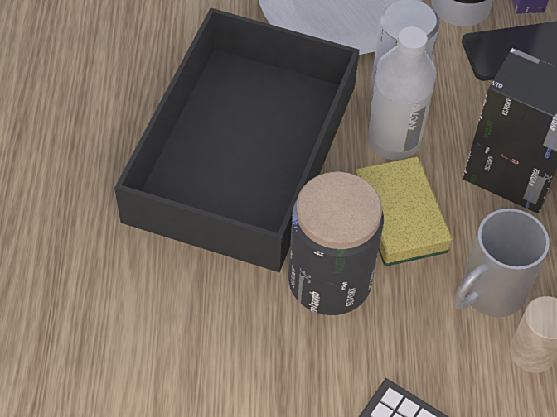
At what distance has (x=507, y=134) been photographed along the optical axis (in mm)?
1142

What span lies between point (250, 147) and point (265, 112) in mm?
54

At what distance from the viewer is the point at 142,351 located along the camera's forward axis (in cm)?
111.1

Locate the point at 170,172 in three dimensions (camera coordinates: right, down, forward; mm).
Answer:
(-121, -40, 1231)

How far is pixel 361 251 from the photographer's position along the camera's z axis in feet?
3.399

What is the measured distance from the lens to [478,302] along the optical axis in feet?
3.715

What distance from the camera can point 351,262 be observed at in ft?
3.432

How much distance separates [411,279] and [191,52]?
35.9 cm

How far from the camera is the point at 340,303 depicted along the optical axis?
1111 mm

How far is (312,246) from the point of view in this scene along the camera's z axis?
3.401 feet

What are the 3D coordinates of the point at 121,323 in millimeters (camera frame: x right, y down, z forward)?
(-161, 119, 1128)

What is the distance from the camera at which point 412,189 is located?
3.920ft

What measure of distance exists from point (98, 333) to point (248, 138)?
29.2cm

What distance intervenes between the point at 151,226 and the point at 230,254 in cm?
9.0

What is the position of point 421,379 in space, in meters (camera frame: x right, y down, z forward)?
(0.145, 0.173, 1.101)

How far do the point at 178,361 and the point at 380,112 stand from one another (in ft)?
1.144

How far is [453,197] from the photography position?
48.25 inches
